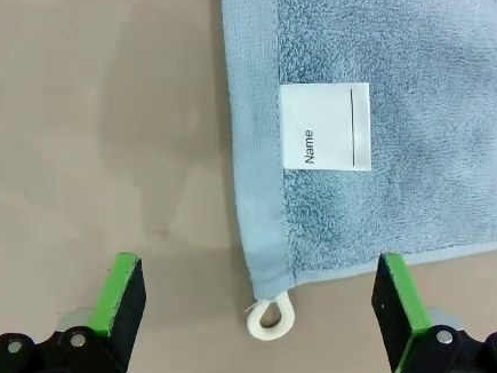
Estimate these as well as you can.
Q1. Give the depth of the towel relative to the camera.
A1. 137 mm

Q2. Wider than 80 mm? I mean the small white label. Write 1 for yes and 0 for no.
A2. 0

